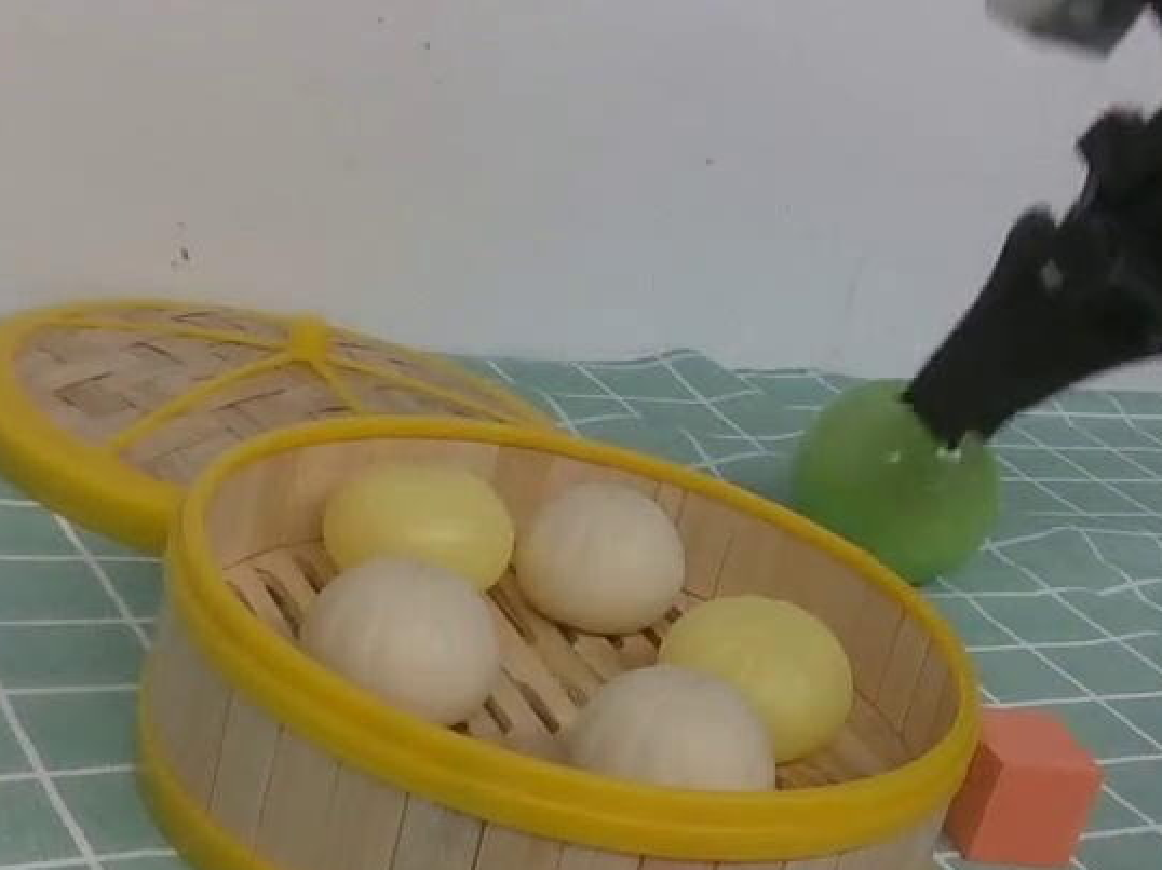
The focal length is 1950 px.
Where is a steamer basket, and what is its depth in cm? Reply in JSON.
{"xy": [411, 845], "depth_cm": 42.4}
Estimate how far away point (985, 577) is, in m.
0.776
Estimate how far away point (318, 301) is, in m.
0.815
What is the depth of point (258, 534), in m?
0.539
